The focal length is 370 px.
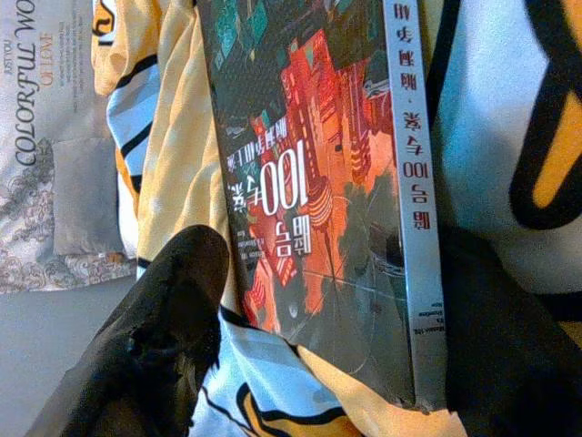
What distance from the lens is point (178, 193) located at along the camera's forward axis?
0.712 feet

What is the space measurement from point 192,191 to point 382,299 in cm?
15.0

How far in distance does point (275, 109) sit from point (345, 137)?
4.8 cm

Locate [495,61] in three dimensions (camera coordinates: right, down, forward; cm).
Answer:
(4.5, -3.4, 8.1)

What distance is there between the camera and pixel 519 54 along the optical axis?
3.02 inches

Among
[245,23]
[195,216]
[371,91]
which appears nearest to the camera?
[371,91]

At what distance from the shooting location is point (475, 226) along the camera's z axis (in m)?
0.093

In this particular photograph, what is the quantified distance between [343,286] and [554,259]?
5.0 cm

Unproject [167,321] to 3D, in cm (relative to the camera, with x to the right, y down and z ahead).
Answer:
(-2.1, 1.8, 6.5)

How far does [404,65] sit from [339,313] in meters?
0.067

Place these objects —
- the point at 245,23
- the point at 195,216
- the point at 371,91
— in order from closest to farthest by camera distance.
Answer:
the point at 371,91 → the point at 245,23 → the point at 195,216

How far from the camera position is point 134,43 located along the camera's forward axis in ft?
0.767

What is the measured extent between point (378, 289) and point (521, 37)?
6.1 cm

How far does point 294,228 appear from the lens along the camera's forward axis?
5.18 inches

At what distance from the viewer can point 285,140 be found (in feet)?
0.431

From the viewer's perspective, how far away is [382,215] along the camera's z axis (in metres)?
0.083

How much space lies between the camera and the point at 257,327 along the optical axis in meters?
0.168

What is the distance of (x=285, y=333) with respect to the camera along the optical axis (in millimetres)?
144

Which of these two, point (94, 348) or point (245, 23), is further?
point (245, 23)

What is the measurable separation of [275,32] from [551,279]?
10.9 centimetres

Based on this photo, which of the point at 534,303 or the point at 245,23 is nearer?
the point at 534,303

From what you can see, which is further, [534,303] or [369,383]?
[369,383]

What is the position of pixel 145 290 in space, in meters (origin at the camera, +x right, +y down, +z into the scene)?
(-0.027, 0.014, 0.070)
